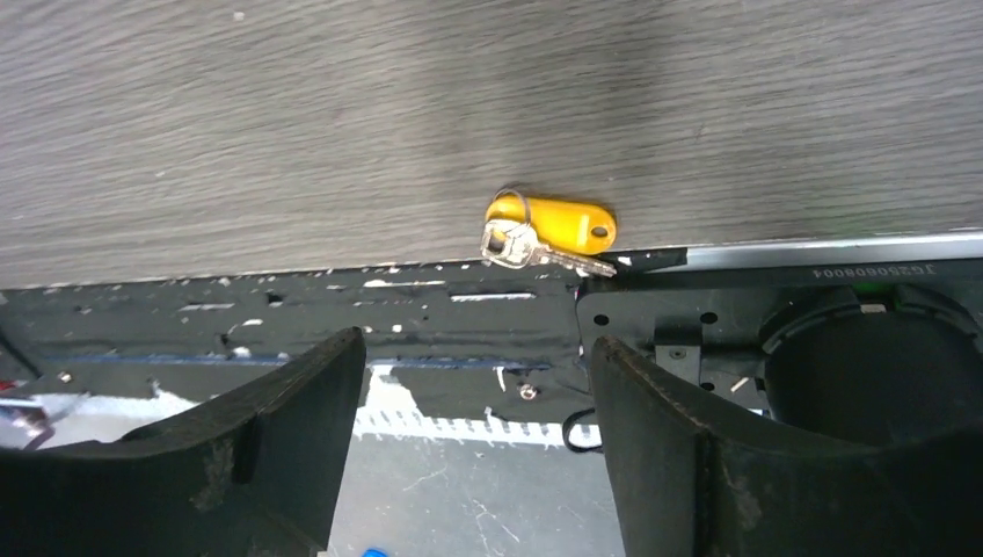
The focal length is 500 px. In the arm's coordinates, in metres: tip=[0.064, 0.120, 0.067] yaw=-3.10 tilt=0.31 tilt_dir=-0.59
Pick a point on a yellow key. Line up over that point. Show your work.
Yellow key: at (575, 226)
Going straight down, the gripper lands at: (515, 237)
Error right in the image ≈ 0.021 m
Error up in the image ≈ 0.007 m
Image right, in the arm's axes = (cos(yaw), sin(yaw)) = (cos(-3.10), sin(-3.10)) = (-0.999, -0.042)
Image up, in the arm's axes = (-sin(yaw), cos(yaw)) = (0.042, -0.999)
Move = error right × image right + error up × image up = 0.021 × (-0.999, -0.042) + 0.007 × (0.042, -0.999) = (-0.021, -0.008) m
Goal = tip + move = (0.064, 0.120) + (-0.021, -0.008) = (0.043, 0.112) m
Length of the move = √((-0.021)² + (-0.008)²) = 0.022 m
Lined up before moving (within 0.02 m)? 0.022 ≥ 0.02, so no
